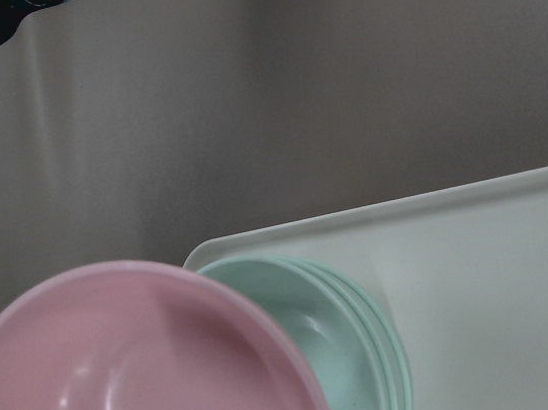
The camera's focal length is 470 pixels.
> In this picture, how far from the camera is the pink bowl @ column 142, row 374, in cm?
Roughly 20.9 cm from the viewpoint.
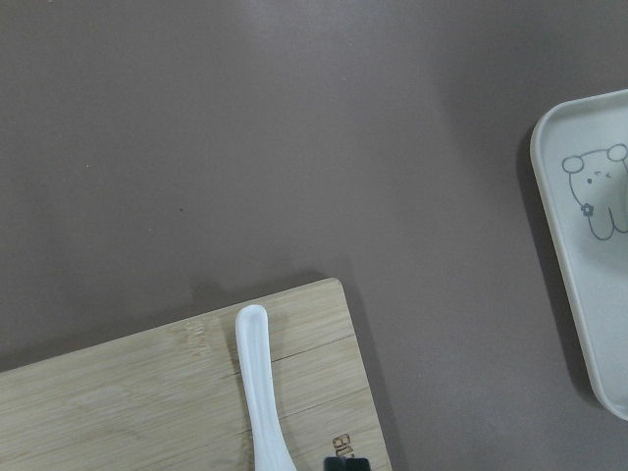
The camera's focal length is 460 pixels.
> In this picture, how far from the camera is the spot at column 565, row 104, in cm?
Roughly 30.8 cm from the viewpoint.
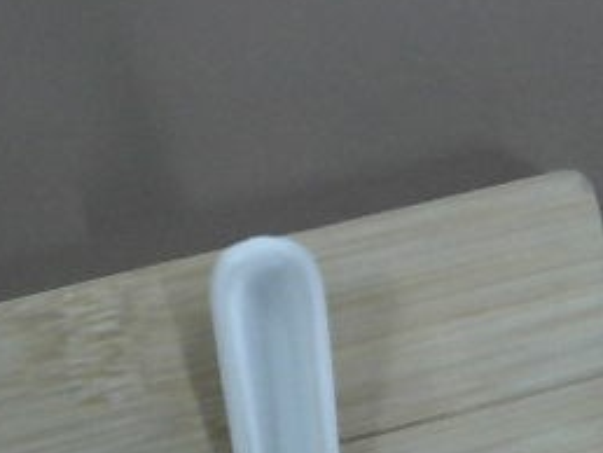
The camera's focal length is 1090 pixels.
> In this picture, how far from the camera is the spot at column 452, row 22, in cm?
Roughly 19.3 cm from the viewpoint.
